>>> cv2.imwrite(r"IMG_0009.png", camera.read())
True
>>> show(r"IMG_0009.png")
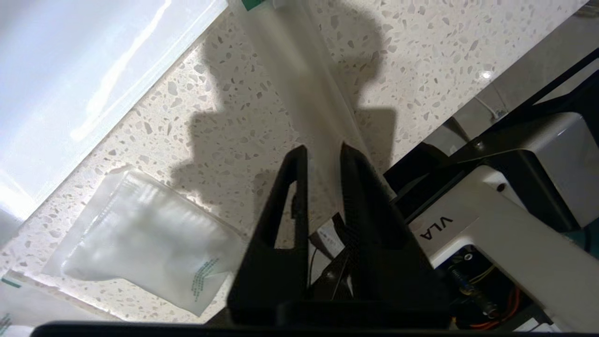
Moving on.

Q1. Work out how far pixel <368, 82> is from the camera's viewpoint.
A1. ~167 millimeters

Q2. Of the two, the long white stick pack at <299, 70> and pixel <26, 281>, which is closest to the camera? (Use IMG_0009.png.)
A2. The long white stick pack at <299, 70>

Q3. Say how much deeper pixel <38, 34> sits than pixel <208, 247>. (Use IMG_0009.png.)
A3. ~64 millimeters

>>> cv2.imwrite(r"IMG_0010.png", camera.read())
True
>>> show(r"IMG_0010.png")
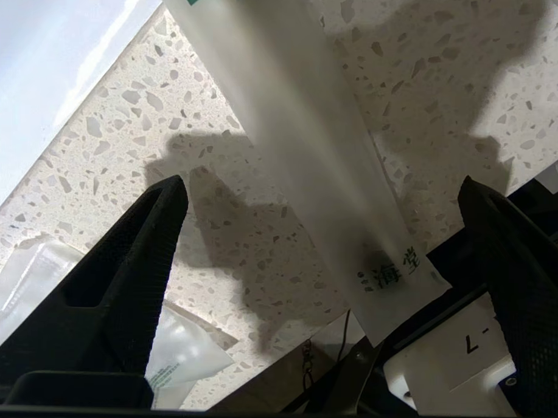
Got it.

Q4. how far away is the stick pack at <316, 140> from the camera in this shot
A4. ~122 millimeters

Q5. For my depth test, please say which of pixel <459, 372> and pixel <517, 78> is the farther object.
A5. Pixel <459, 372>

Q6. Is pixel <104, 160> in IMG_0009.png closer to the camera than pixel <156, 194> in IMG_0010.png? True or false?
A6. False

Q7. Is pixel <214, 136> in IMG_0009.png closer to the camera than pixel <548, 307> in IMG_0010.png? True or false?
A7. False

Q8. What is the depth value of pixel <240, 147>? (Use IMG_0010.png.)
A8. ~134 millimeters

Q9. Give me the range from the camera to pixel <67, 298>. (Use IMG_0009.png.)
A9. ~187 millimeters

